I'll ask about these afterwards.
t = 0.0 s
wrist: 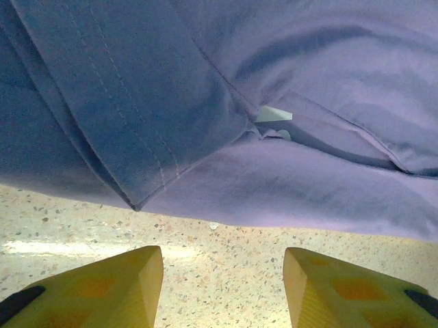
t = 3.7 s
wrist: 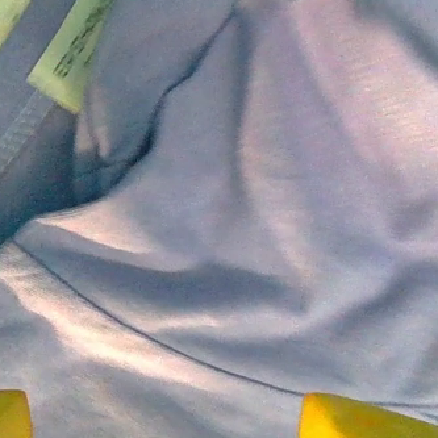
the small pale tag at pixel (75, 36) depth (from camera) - 141 mm
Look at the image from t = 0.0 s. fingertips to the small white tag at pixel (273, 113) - right 33 mm, up 23 mm, forward 103 mm
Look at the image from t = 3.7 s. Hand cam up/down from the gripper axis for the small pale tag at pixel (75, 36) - up
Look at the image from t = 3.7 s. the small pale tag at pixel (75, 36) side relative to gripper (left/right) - left
